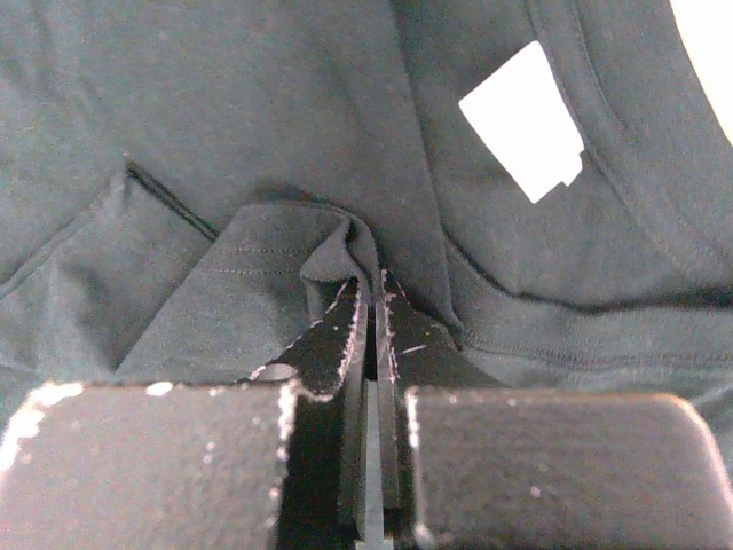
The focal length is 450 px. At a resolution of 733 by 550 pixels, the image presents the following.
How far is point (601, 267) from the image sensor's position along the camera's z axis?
0.155m

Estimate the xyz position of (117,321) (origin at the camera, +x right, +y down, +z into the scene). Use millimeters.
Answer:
(-117, 22, 194)

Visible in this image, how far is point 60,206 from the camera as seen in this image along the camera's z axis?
185mm

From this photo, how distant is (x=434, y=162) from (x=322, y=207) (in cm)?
4.3

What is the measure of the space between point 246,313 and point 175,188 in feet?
0.189

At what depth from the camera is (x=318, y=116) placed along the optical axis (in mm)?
149

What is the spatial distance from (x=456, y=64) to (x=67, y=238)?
0.180 meters

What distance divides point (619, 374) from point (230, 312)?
150 millimetres

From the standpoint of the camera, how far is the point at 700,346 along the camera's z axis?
0.497 feet

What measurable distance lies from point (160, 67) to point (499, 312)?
0.153m

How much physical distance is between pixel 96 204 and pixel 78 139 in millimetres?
27

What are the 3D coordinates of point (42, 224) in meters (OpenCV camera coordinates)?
(-0.148, -0.022, 0.189)

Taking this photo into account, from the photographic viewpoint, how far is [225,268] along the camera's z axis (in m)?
0.167

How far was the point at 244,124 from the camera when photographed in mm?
155

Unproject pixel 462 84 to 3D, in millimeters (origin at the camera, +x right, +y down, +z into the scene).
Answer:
(29, -61, 137)

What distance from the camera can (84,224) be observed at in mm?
185

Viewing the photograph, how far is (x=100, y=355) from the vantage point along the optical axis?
194mm

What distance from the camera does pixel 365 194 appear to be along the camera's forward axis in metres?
0.155
